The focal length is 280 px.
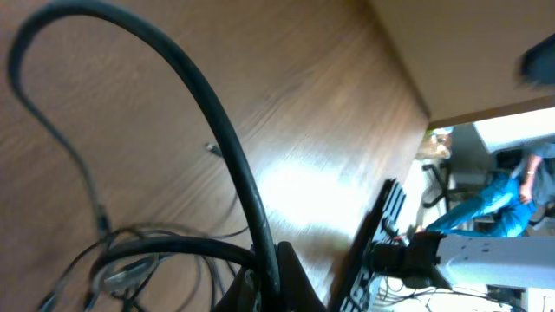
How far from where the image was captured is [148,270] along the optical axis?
0.336 m

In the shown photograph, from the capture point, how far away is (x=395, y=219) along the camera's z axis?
2.057 ft

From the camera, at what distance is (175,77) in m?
0.395

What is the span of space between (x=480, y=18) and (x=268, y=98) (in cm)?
56.8

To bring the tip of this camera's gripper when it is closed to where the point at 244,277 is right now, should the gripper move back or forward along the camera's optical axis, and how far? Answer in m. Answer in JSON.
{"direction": "back", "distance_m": 0.026}

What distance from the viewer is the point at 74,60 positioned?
32.4 centimetres

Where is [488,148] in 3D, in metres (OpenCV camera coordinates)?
(1.799, -0.067, 2.383)

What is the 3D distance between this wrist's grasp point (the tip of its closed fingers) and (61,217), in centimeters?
30.5

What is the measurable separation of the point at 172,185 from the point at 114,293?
13.7 cm

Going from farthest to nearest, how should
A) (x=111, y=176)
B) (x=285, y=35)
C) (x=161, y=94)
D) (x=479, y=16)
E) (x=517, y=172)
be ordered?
(x=517, y=172), (x=479, y=16), (x=285, y=35), (x=161, y=94), (x=111, y=176)

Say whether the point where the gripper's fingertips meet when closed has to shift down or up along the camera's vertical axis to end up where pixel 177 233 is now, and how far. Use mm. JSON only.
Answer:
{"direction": "down", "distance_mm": 66}

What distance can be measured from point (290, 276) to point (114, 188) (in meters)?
0.324

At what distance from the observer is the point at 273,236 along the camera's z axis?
1.489ft

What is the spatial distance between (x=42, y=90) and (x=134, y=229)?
0.599ft

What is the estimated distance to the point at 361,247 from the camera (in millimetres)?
571

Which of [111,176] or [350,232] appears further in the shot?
[350,232]

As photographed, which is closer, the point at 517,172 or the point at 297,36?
the point at 297,36

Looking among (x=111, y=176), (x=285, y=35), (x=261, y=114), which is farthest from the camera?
(x=285, y=35)

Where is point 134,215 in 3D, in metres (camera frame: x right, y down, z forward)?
(-0.173, 0.071, 0.337)

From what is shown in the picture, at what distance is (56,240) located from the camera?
290 millimetres

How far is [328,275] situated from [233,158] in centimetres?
50.3

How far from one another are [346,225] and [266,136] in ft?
0.813

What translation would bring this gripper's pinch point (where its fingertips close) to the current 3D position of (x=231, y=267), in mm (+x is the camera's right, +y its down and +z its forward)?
(-65, 124, 305)

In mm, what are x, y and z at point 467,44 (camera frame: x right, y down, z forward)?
(479, -283, 704)

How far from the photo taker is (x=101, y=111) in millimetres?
333

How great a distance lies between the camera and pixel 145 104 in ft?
1.197

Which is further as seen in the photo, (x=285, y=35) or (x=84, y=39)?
(x=285, y=35)
